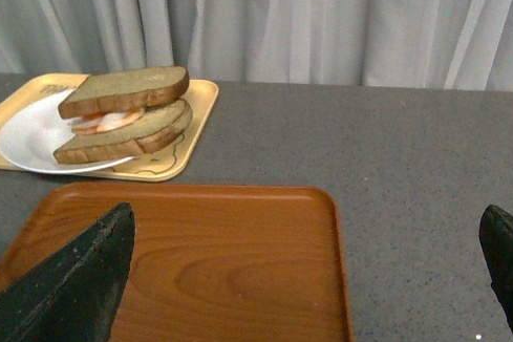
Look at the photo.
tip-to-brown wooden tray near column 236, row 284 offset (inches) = left: 1.6 / down: 9.1 / forward: 6.5
